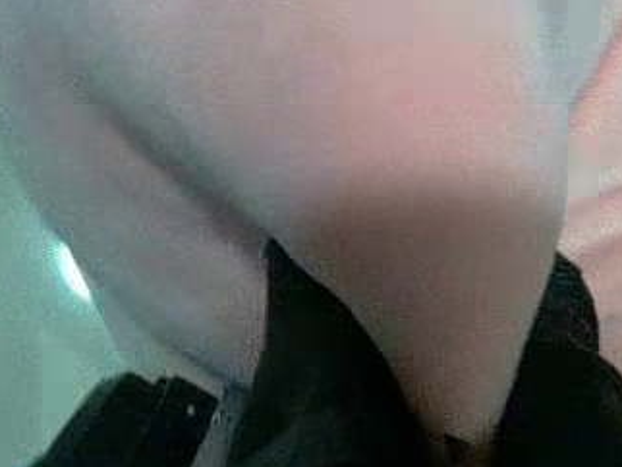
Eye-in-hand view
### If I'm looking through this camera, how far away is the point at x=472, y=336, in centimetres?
Around 6.0 centimetres

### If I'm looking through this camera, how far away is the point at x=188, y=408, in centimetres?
Around 7.7 centimetres

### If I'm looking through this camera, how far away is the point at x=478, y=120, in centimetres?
Around 5.9 centimetres

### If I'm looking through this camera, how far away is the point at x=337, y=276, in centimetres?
Around 6.4 centimetres

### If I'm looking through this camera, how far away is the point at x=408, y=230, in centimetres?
Around 6.0 centimetres

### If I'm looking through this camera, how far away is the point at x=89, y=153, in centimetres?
Around 9.8 centimetres

